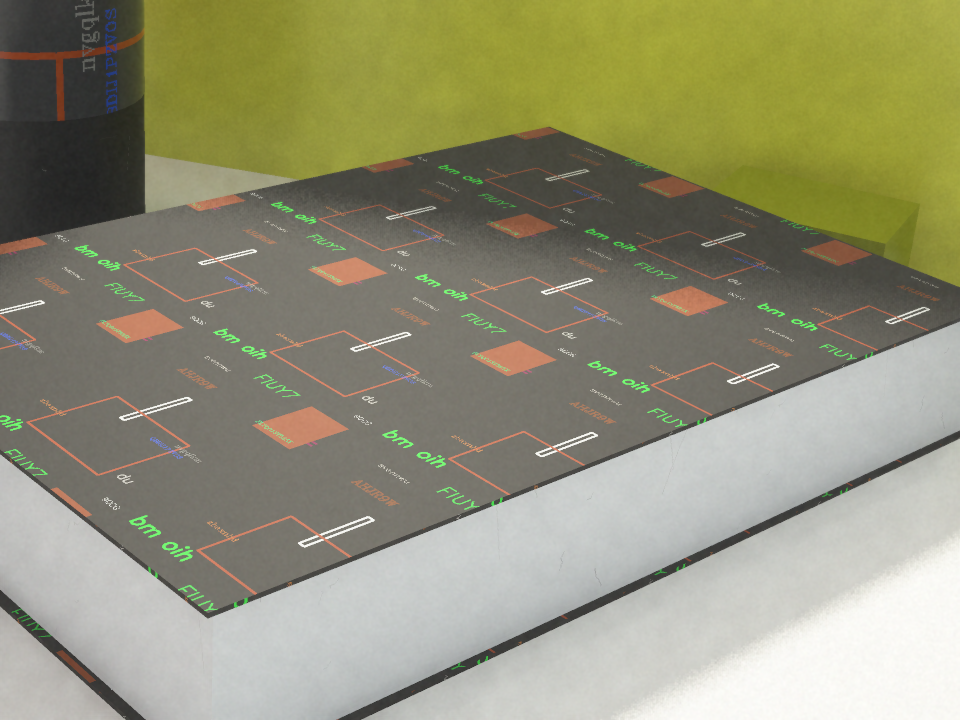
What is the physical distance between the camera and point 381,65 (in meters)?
0.522

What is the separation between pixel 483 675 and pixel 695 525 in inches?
2.43

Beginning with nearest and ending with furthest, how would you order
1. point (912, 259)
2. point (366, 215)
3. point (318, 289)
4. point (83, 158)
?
point (318, 289) < point (366, 215) < point (83, 158) < point (912, 259)

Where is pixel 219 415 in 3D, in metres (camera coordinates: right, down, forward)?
(-0.048, 0.010, 0.325)

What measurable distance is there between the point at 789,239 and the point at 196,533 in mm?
197

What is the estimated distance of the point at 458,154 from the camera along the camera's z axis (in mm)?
471

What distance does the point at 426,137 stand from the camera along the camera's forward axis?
0.527m

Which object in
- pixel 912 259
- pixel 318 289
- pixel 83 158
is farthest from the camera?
pixel 912 259

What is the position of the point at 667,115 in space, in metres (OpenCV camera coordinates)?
(0.054, -0.070, 0.505)

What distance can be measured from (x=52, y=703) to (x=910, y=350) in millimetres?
198

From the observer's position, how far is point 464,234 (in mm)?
418

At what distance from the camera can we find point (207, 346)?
0.351 metres

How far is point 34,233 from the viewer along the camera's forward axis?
46.3 centimetres

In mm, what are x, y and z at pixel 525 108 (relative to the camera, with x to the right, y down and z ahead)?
(13, -73, 515)

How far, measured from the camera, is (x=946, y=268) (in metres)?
0.501

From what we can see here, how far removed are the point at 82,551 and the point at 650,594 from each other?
11.1 centimetres

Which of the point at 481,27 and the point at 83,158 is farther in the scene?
the point at 481,27

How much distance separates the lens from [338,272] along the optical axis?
1.283ft

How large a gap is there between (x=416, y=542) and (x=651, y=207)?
17.2cm

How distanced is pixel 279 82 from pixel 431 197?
4.49 inches

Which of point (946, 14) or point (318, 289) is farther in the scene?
point (946, 14)

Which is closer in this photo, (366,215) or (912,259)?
(366,215)

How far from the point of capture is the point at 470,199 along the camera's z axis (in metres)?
0.440
